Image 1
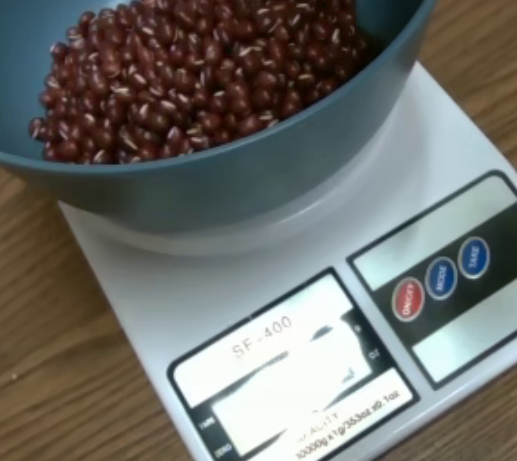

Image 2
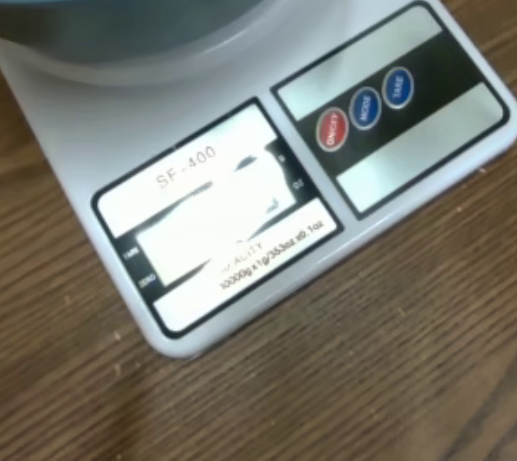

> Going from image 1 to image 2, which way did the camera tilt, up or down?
down
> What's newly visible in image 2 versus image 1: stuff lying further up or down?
down
